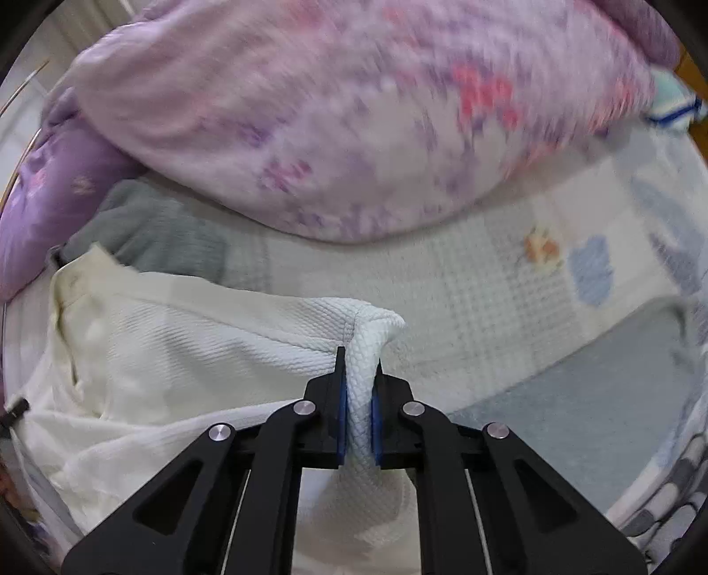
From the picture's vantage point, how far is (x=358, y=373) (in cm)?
9.2

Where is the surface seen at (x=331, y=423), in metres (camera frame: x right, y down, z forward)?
(-0.006, 0.038, 0.070)

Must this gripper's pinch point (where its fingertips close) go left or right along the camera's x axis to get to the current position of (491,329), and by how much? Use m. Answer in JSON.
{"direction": "right", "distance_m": 0.084}

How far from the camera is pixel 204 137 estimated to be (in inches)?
5.93

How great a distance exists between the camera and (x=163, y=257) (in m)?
0.164

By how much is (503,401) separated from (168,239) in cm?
25.5

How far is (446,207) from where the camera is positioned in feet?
0.518

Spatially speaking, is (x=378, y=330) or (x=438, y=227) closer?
(x=378, y=330)

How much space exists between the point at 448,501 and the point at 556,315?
16.1 centimetres

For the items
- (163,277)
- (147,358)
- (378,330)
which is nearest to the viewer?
(378,330)

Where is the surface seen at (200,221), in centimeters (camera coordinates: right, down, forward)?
(-11.6, -5.1, 17.9)

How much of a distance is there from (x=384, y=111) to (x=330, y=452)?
0.147m

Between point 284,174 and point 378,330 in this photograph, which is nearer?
point 378,330

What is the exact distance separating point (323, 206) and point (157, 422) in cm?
17.4

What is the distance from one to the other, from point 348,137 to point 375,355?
0.357 ft

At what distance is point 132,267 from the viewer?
152mm

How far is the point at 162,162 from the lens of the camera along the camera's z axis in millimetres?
160

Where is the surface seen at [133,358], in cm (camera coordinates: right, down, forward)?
(-13.9, 4.5, 12.6)

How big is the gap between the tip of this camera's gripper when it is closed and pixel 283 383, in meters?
0.042

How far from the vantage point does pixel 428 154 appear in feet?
0.423

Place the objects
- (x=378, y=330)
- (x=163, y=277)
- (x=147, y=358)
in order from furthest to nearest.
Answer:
(x=163, y=277)
(x=147, y=358)
(x=378, y=330)

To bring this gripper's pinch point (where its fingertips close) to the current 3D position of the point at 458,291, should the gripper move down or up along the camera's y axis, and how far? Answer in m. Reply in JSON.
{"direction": "up", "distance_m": 0.035}

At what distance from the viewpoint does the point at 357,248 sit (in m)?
0.172

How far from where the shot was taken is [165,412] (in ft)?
0.420

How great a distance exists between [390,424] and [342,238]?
117mm

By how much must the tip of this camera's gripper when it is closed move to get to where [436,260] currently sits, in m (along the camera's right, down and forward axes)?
(0.051, -0.054, 0.037)
